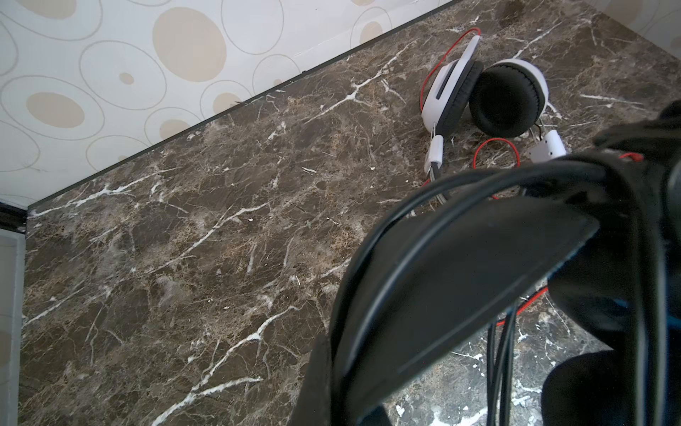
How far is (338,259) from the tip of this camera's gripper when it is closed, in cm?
24.2

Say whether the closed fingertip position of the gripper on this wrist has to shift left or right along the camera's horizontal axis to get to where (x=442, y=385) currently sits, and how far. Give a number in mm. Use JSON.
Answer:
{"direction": "right", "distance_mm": 120}

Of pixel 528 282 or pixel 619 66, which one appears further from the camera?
pixel 619 66

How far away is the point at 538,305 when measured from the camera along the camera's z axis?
29.0 cm

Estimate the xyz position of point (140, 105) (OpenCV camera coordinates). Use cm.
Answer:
(-34.5, -17.5, 41.6)

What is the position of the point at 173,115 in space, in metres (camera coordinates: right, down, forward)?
(-0.312, -0.173, 0.453)

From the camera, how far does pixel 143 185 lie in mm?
416

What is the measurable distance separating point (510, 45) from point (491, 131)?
0.693 feet

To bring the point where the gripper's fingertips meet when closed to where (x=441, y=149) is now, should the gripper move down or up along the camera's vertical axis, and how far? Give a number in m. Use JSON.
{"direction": "up", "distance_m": 0.130}

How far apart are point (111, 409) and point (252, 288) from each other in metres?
0.21

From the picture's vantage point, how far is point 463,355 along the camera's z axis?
28.0cm

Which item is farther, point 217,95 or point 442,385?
point 217,95

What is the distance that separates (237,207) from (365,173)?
0.21 m

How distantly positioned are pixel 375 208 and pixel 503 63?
244mm

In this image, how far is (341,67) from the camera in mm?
471

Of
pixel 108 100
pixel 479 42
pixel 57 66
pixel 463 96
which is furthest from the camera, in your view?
pixel 479 42

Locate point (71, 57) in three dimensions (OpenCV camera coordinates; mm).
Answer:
(-371, -203, 332)

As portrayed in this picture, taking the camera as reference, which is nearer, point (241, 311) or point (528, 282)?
point (528, 282)

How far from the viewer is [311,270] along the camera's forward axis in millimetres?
333

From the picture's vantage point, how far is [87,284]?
36.1cm

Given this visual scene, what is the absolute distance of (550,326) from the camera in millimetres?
281

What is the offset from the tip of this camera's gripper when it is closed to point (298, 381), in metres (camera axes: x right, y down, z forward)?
(-0.046, 0.139, 0.193)

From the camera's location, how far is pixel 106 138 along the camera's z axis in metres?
0.43

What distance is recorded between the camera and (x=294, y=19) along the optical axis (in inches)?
16.83

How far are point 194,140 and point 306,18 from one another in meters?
0.29

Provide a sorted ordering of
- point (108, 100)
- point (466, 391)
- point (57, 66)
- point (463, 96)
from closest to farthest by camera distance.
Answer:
point (466, 391) → point (463, 96) → point (57, 66) → point (108, 100)
